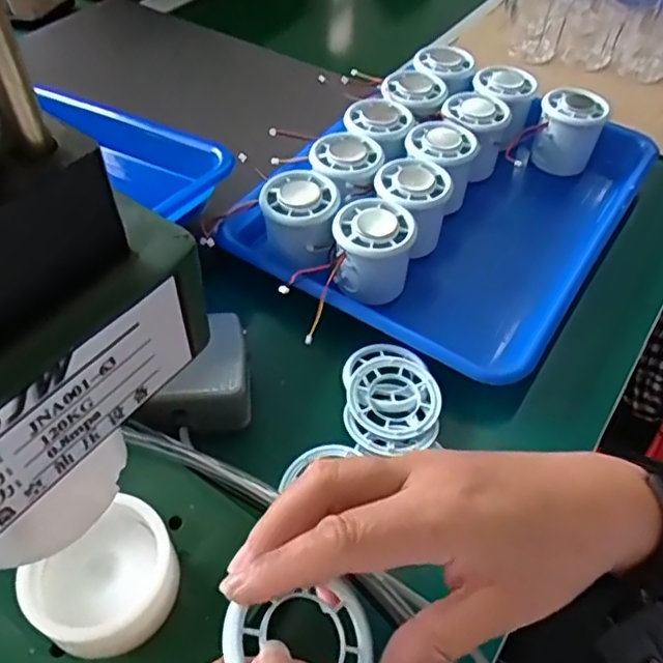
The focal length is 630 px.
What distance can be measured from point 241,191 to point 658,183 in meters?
0.41

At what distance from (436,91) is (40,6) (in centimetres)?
64.5

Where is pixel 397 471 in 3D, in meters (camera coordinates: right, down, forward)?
(0.024, 0.052, 0.231)

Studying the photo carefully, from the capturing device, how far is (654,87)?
661 millimetres

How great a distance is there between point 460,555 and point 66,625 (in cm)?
15.7

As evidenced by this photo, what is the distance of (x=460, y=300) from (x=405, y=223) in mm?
88

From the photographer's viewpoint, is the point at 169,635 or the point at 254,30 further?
the point at 254,30

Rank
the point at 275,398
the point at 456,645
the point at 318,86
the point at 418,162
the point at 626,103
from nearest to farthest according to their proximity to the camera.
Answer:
the point at 456,645, the point at 275,398, the point at 418,162, the point at 318,86, the point at 626,103

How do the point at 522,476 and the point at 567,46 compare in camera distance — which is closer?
the point at 522,476

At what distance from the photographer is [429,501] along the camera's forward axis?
22.0 centimetres

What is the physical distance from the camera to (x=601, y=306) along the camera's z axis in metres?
0.86

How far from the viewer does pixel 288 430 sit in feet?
1.27

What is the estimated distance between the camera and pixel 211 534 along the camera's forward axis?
30.1 cm

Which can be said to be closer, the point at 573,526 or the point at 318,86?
the point at 573,526

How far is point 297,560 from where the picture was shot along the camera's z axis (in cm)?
21.3

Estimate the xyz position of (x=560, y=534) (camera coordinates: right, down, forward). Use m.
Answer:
(0.084, 0.074, 0.229)

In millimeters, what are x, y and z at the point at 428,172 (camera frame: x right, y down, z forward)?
(71, -117, 461)

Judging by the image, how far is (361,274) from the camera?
43.1cm

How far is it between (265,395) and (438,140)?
24.4 cm

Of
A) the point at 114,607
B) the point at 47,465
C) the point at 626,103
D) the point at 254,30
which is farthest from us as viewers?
the point at 254,30

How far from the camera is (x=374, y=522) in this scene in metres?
0.21

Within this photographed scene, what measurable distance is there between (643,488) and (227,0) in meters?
0.98

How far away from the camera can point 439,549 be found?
0.21 m
